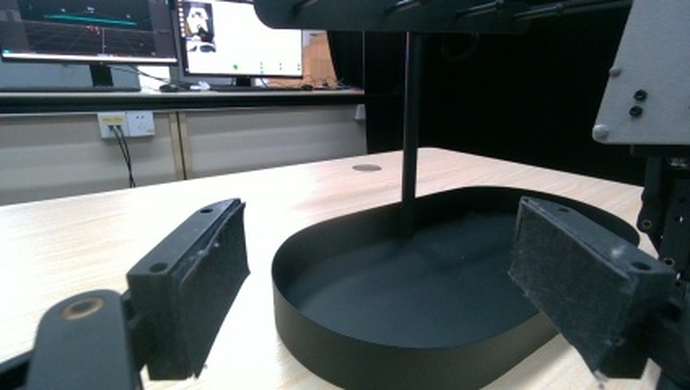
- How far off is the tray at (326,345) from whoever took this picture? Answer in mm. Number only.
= 162
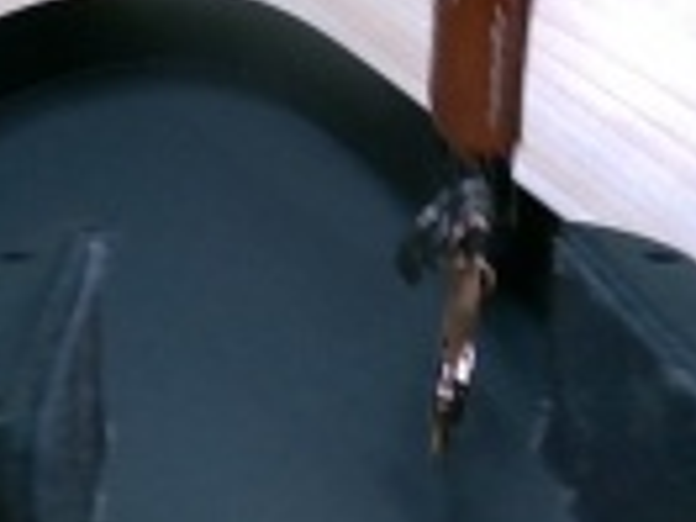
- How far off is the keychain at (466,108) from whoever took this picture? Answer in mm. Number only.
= 189
